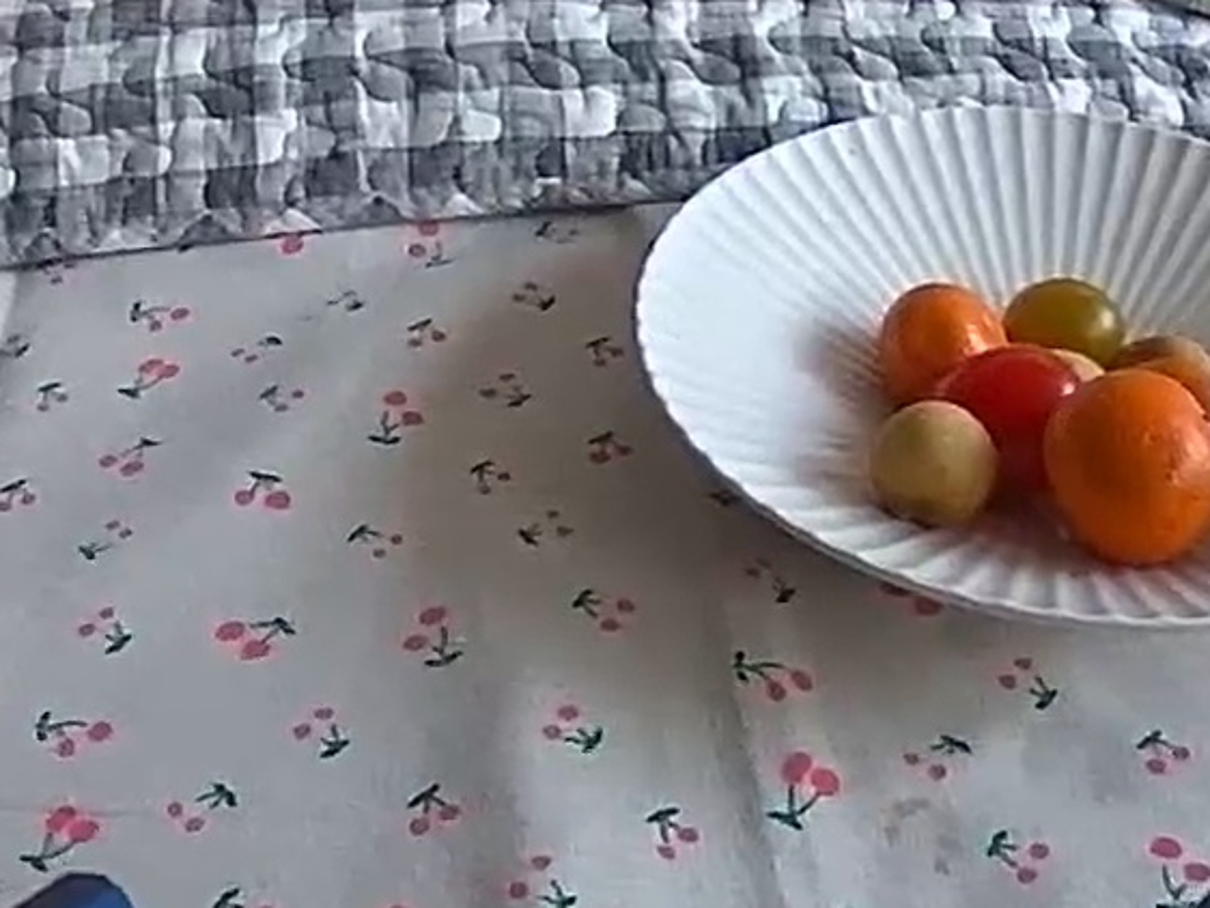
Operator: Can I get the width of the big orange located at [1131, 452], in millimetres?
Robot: 38
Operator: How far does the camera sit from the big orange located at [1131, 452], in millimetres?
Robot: 324
